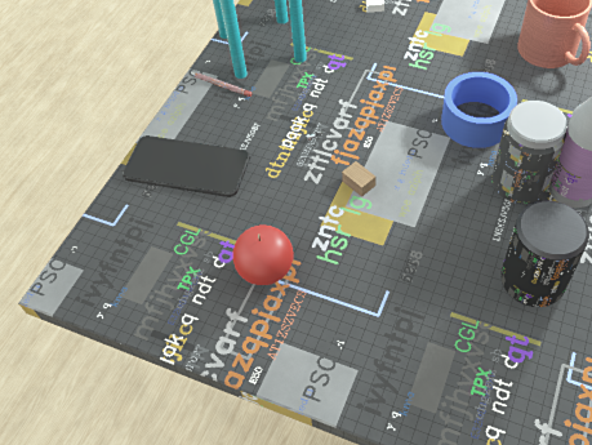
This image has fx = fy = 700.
**Looking at this photo, would you say the jar at (529, 151) is nearer to the camera than the phone at (187, 165)?
A. No
B. Yes**
B. Yes

**What is the depth value of the can at (543, 253)?
A. 70.3 cm
B. 35.6 cm
C. 138.8 cm
D. 274.0 cm**
A. 70.3 cm

**Could you check which is nearer to the camera, the spot at (553, 343) or the spot at (25, 218)?
A. the spot at (25, 218)
B. the spot at (553, 343)**
B. the spot at (553, 343)

**how far away is the spot at (125, 243) from the camera in this shot
A. 88.3 cm
B. 161.2 cm
C. 48.4 cm**
A. 88.3 cm

**The spot at (526, 32) is how far from the camera?
A. 98.2 cm
B. 154.3 cm**
A. 98.2 cm

**I need to know if the spot at (565, 212) is closer than 50 cm to the camera.
A. Yes
B. No**
B. No

**Quick check: how far is the spot at (526, 32) from the phone at (187, 165)?
A. 80.5 cm
B. 51.3 cm**
B. 51.3 cm

